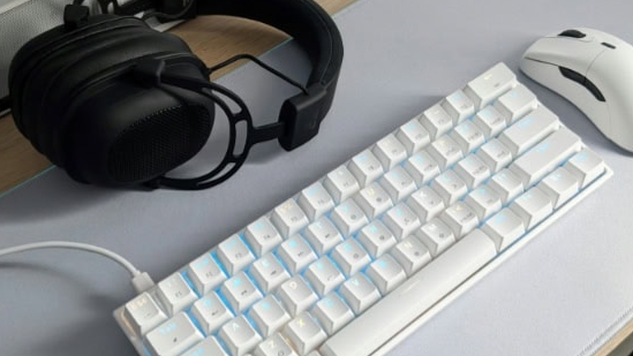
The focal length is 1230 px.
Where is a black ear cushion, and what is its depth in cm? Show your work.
Position in the image: (81, 74)
Endpoints: (21, 121), (148, 27)
Apparent size = √((148 - 21)² + (121 - 27)²) = 158 px
Actual size ≈ 8.2 cm
Depth = focal length × actual size / apparent size = 1230 × 8.2 / 158 = 63.8 cm
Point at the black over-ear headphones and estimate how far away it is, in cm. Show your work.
Position in the image: (161, 83)
Endpoints: (14, 118), (341, 42)
Apparent size = √((341 - 14)² + (118 - 42)²) = 336 px
Actual size ≈ 17.7 cm
Depth = focal length × actual size / apparent size = 1230 × 17.7 / 336 = 64.8 cm
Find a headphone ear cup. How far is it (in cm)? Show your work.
Position in the image: (107, 101)
Endpoints: (10, 69), (206, 138)
Apparent size = √((206 - 10)² + (138 - 69)²) = 208 px
Actual size ≈ 10.8 cm
Depth = focal length × actual size / apparent size = 1230 × 10.8 / 208 = 63.9 cm
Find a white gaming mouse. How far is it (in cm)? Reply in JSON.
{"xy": [610, 88], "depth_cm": 72.3}
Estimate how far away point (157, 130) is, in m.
0.657
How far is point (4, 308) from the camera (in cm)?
65.0
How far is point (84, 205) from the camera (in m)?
0.691
